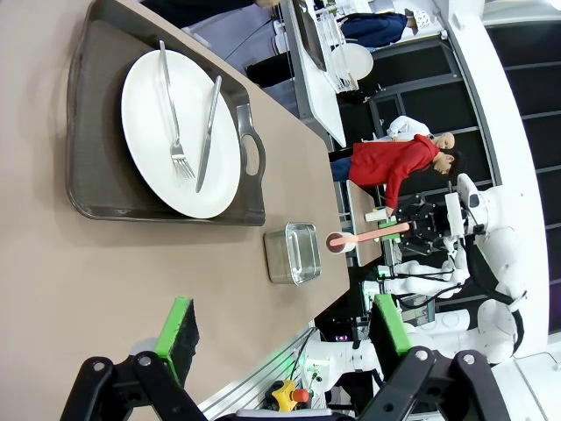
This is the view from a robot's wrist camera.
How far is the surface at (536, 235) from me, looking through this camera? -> 136.7 inches.
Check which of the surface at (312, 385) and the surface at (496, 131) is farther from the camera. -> The surface at (496, 131).
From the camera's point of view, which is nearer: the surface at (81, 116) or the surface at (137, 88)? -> The surface at (81, 116).
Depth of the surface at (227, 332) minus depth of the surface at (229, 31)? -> -77.6 inches.
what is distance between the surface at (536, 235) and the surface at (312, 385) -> 170.4 inches.
